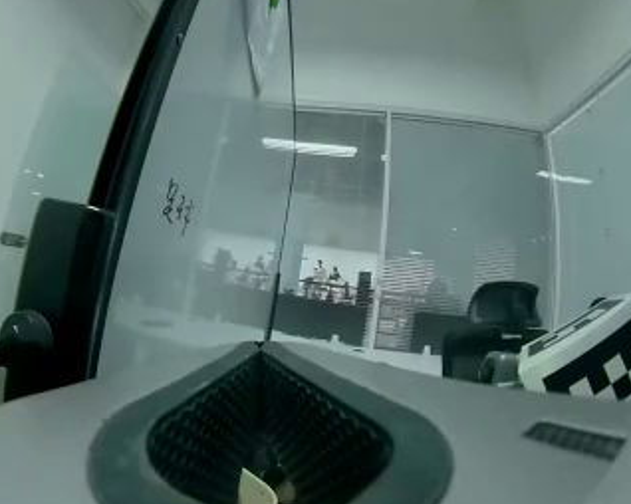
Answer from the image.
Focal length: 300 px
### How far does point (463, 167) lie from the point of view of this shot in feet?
6.6 feet.

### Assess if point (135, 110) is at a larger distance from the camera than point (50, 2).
No.

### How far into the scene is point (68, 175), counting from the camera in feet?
5.3 feet.

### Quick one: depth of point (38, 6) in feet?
3.3 feet.

